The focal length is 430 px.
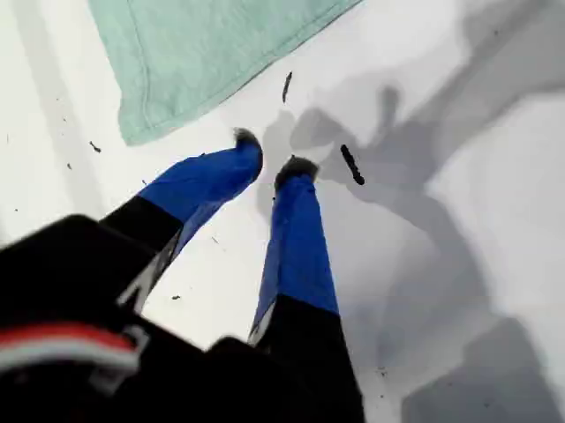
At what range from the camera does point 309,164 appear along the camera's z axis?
17.0cm

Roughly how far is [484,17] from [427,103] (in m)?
0.03

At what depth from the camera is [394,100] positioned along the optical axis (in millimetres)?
145

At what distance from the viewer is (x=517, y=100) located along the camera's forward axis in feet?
0.41

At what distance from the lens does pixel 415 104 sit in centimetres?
14.1

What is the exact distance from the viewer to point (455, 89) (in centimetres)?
13.4

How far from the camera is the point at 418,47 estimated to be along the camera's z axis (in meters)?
0.14

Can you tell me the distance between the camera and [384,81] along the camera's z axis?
0.14 metres

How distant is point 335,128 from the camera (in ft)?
0.52

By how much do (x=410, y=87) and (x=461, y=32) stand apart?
0.02 metres

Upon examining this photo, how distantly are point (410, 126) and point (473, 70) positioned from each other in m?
0.02

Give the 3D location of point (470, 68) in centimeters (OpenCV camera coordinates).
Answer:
(5.7, -4.3, 13.0)

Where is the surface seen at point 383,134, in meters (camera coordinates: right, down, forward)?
(0.036, -0.027, 0.150)

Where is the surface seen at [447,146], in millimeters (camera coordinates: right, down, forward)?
(54, -21, 140)

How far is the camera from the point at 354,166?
0.16 meters

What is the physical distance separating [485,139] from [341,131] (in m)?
0.05

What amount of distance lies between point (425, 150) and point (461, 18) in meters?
0.04
